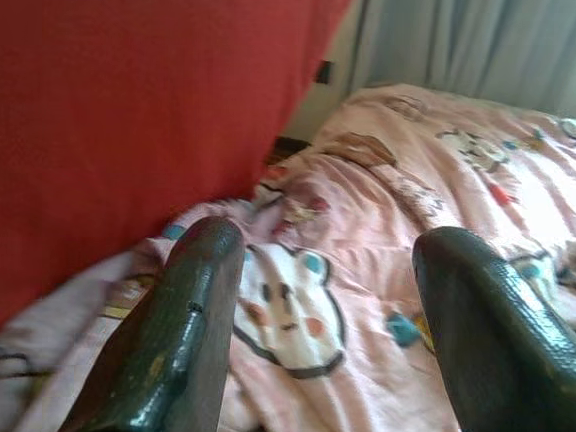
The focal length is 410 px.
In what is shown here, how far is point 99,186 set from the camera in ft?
1.173

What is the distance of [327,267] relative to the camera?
52.9 cm

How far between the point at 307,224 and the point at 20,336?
41.2 cm

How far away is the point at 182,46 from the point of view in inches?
13.05

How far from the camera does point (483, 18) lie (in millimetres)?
1213

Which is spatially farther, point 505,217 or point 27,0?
point 505,217

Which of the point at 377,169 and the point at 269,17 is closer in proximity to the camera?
the point at 269,17

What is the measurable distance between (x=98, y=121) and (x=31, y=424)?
21.4 cm

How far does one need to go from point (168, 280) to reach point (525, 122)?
127.2 cm

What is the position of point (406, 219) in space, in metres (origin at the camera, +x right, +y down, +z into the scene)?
(0.207, 0.006, 0.702)

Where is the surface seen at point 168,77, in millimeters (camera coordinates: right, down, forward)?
(-100, -116, 339)

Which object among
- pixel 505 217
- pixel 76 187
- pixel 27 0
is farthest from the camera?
pixel 505 217

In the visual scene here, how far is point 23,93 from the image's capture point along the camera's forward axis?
0.236m

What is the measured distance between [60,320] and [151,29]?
284 mm

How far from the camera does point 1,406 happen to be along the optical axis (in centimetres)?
33.5

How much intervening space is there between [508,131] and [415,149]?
13.94 inches

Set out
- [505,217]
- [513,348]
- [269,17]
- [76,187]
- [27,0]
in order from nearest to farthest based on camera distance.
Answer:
1. [513,348]
2. [27,0]
3. [76,187]
4. [269,17]
5. [505,217]

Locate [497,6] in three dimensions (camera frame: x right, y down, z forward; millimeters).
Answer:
(626, -626, 1182)

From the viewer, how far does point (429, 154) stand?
91.6 cm

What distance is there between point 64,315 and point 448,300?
41.4cm

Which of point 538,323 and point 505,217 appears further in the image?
point 505,217

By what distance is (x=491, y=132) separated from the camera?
1.063 meters

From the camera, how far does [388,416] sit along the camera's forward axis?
15.82 inches
